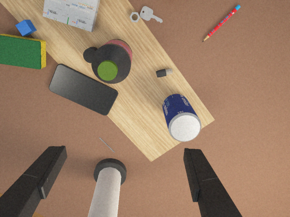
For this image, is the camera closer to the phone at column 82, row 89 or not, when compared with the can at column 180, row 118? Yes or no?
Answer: no
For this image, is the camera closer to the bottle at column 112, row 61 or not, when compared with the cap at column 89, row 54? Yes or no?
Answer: yes
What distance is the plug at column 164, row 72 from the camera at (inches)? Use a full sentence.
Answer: Looking through the camera, the plug at column 164, row 72 is about 19in away.
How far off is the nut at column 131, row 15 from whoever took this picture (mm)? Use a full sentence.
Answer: The nut at column 131, row 15 sits 443mm from the camera.
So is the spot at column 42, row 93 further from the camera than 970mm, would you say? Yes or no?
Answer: no
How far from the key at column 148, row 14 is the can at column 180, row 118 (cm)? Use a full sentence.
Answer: The can at column 180, row 118 and the key at column 148, row 14 sit about 23cm from each other.
